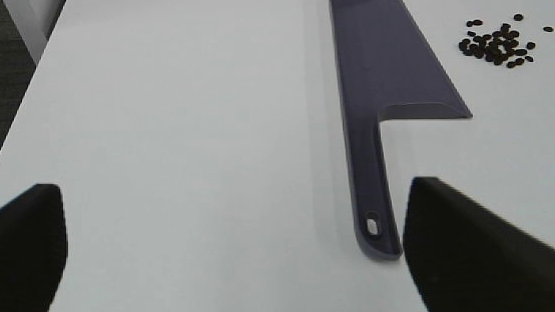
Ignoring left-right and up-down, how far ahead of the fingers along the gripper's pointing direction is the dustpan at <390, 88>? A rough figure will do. 33 centimetres
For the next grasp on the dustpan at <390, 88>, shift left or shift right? right
